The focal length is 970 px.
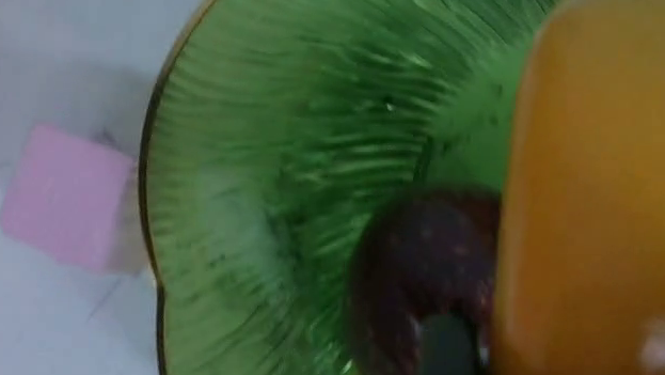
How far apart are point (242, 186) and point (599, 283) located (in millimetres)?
206

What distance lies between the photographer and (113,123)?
32.5 cm

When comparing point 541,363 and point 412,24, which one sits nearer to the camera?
point 541,363

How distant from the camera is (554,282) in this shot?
91mm

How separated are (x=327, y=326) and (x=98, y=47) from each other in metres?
0.127

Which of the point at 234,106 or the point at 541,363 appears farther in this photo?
the point at 234,106

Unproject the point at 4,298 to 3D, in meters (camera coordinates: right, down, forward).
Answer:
(-0.110, 0.037, 0.328)

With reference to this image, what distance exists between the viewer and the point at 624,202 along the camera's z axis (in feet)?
0.291

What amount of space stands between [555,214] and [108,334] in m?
0.248

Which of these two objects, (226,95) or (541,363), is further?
(226,95)

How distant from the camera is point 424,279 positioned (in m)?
0.232

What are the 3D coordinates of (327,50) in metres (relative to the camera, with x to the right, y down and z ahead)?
(-0.002, -0.041, 0.290)

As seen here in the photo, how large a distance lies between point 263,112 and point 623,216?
206 mm

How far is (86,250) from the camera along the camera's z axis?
0.925 feet

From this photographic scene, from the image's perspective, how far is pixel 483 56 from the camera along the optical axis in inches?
11.63

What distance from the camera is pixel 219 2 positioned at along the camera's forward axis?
10.98 inches

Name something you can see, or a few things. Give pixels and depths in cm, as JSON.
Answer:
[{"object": "plate", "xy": [286, 176], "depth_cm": 29.2}]

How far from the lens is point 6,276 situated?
0.329 m
